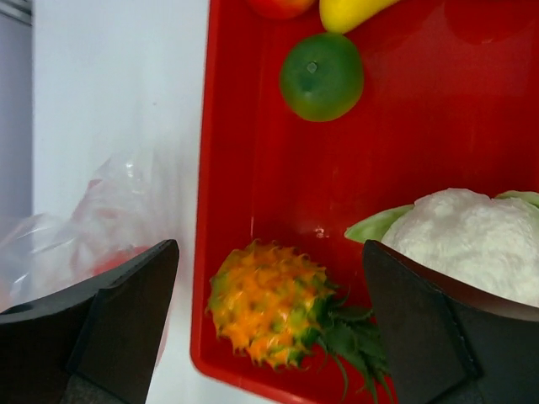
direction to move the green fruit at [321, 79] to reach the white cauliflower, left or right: right
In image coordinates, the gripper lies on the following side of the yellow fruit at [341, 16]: left.
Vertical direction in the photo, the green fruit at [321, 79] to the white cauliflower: down.
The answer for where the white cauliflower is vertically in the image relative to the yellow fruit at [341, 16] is down.
